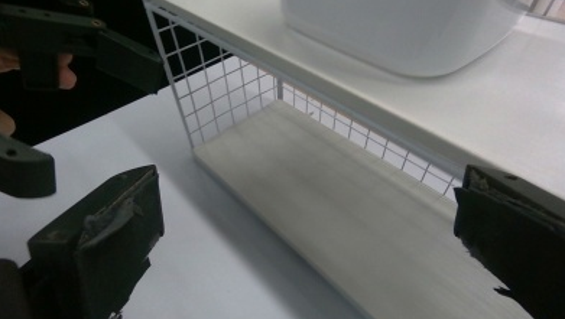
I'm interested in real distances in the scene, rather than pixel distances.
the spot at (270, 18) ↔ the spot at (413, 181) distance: 0.241 metres
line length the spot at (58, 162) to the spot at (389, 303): 0.427 metres
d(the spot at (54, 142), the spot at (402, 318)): 0.481 metres
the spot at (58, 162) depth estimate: 0.409 metres
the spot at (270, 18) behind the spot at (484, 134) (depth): 0.084 metres
